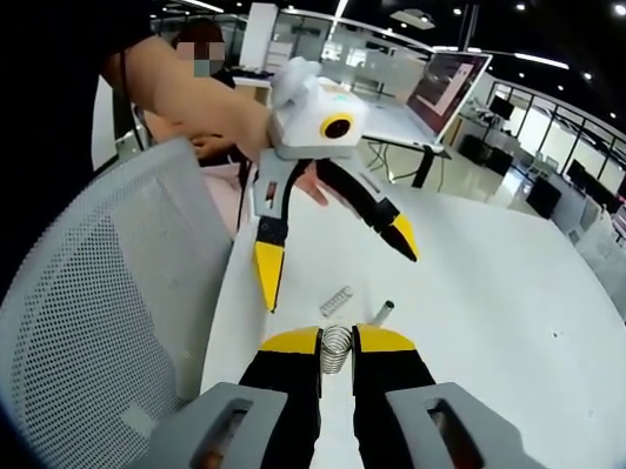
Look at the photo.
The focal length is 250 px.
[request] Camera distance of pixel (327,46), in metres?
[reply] roughly 4.15 metres
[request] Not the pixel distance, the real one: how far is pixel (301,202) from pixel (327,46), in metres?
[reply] roughly 5.35 metres
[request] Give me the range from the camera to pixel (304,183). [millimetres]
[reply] roughly 281 millimetres
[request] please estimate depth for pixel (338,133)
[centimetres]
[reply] roughly 19 centimetres
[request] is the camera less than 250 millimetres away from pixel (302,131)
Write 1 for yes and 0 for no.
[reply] 1
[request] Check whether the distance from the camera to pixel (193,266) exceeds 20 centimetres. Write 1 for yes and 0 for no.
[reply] 1
